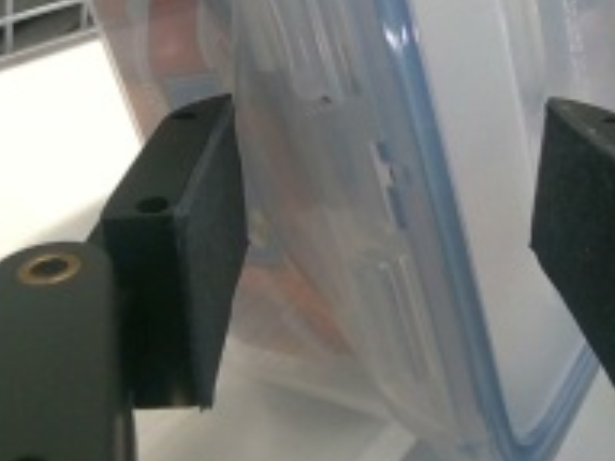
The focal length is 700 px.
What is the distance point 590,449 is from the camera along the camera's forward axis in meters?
0.421

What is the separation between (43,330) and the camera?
0.069 m

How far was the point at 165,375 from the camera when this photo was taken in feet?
0.286

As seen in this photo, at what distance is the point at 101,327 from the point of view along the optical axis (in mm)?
68

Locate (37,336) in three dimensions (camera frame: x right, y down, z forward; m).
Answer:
(-0.025, 0.010, 0.068)

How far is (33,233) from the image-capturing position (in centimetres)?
39.4

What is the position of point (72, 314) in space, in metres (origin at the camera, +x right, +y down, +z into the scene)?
(-0.023, 0.008, 0.071)

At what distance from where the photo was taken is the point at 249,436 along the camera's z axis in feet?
1.147

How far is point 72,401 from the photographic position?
6.0 centimetres

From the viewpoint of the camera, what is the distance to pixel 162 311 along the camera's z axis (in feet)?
0.273

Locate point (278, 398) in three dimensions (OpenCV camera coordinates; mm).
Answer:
(-14, 85, 367)

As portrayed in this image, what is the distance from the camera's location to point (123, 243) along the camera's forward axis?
83 millimetres
